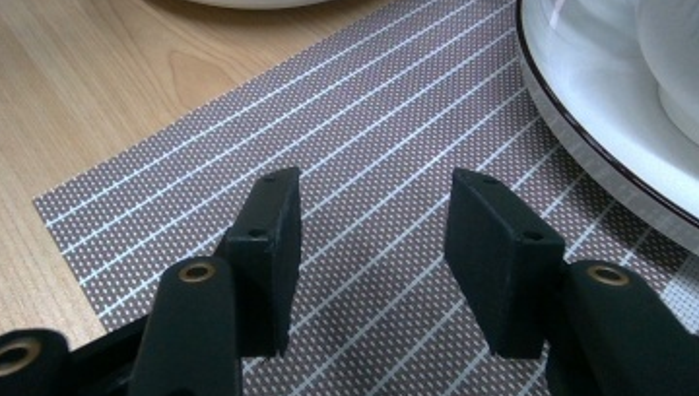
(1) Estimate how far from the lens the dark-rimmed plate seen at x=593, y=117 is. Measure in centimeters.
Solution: 15.1 centimeters.
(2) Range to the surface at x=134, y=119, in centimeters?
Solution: About 15.4 centimeters from the camera.
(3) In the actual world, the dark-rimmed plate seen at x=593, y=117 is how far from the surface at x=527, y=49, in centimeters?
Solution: Around 3.9 centimeters, point to point.
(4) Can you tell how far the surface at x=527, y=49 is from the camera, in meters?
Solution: Maybe 0.134 meters.
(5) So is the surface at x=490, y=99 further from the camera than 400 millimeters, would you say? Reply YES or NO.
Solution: NO.
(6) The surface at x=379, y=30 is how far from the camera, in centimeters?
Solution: Somewhere near 18.8 centimeters.
